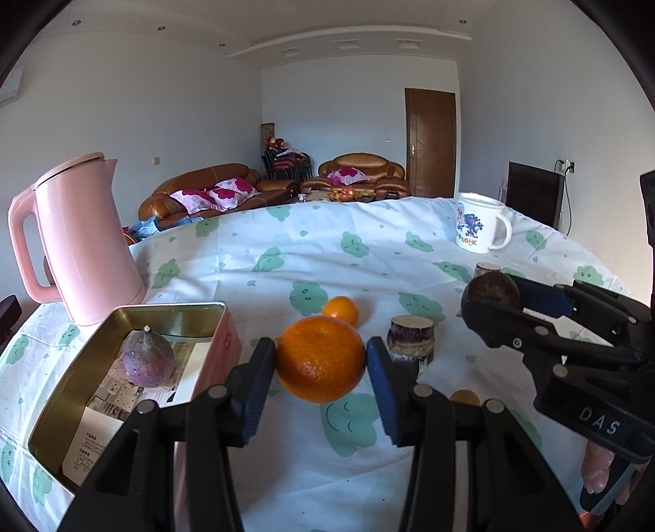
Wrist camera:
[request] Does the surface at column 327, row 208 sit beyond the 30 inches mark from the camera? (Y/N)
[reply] N
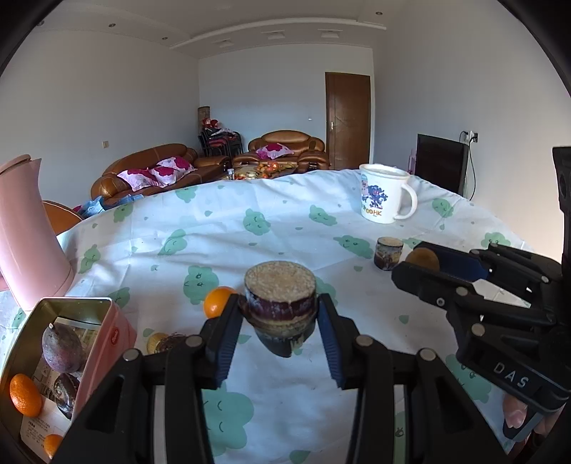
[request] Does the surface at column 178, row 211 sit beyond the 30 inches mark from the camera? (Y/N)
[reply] N
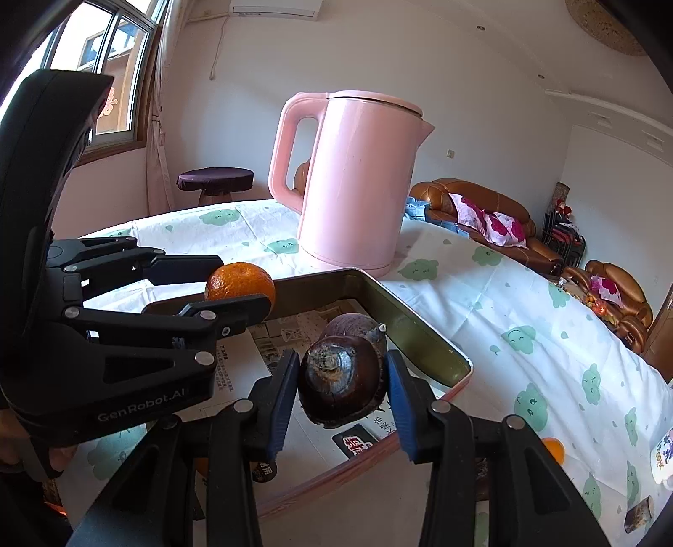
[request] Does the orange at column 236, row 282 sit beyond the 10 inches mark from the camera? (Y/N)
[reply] N
